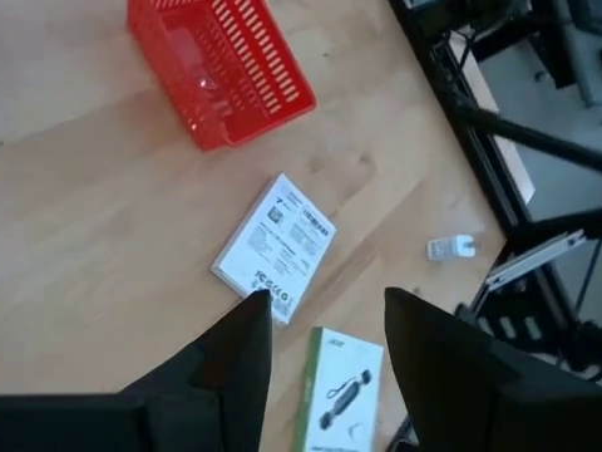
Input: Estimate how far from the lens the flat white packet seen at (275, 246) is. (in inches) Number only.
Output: 14.4
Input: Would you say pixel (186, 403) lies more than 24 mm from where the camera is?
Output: Yes
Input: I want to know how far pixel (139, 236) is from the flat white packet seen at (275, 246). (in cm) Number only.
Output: 11.7
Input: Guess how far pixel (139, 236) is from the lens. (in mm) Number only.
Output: 306
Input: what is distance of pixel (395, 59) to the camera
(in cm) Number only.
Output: 57.5
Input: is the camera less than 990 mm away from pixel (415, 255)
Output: Yes
